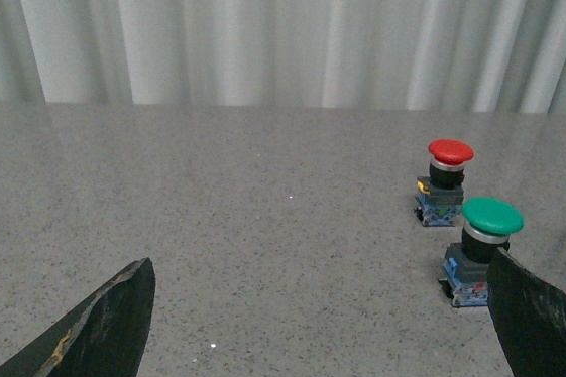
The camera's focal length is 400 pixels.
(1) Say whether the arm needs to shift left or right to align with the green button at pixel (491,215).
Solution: Right
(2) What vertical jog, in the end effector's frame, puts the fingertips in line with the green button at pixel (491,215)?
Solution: Down by 3.1 inches
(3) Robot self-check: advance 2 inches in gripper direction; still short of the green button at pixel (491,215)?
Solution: Yes
